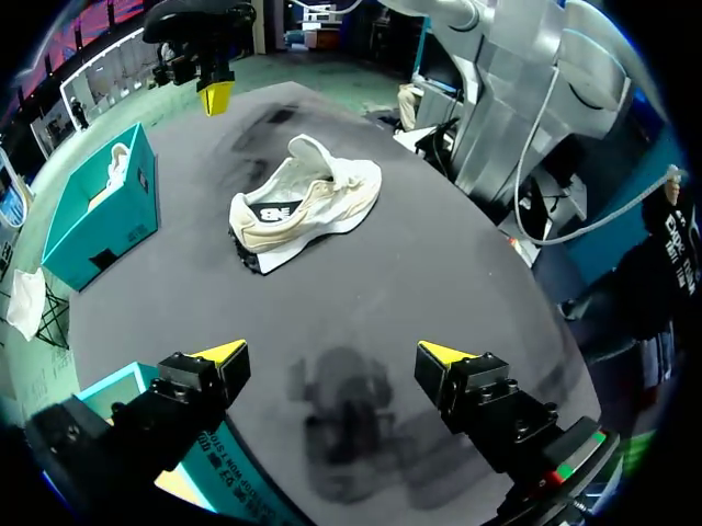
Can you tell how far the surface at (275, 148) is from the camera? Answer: ~0.503 m.
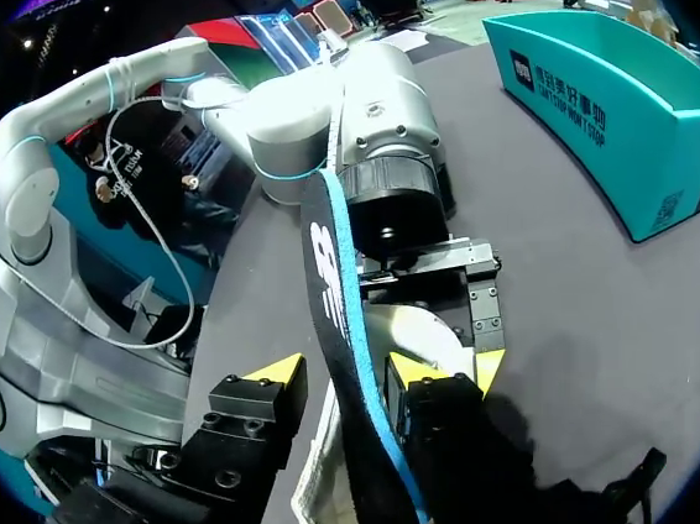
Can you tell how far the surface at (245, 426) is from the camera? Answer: ~0.067 m.
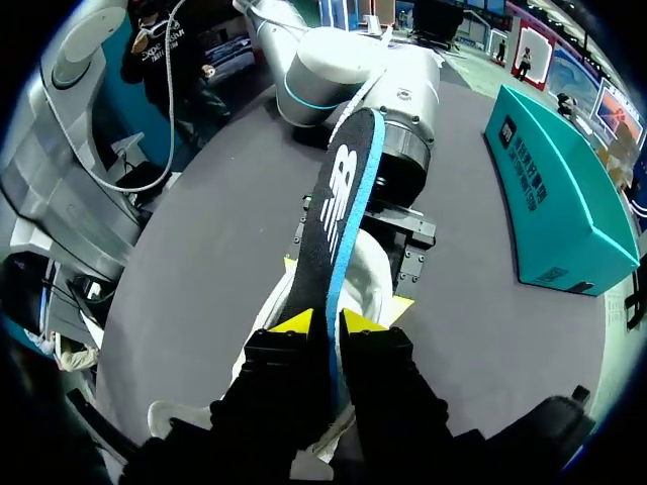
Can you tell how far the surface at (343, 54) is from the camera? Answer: ~0.190 m.
